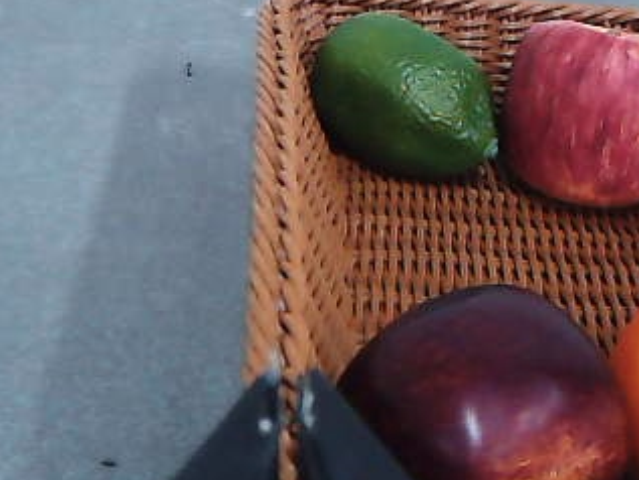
The real-world distance between the surface at x=416, y=97 and the surface at x=317, y=357 is approximately 14.8 centimeters.
The segment joining the surface at x=71, y=105 and the surface at x=452, y=446 has a length of 28.3 centimeters.
Comparing the surface at x=557, y=128 with the surface at x=317, y=357, the nearer to the camera is the surface at x=317, y=357.
In the depth comparison of the surface at x=200, y=19 and the surface at x=452, y=446, the closer one is the surface at x=452, y=446.
Depth-wise, of the surface at x=416, y=97 and the surface at x=71, y=105, the nearer is the surface at x=416, y=97.
In this image, the depth of the surface at x=293, y=474 is roughly 12.8 centimeters.
In the real scene, the surface at x=557, y=128 and the surface at x=293, y=474 are separated by 23.9 centimeters, point to point.
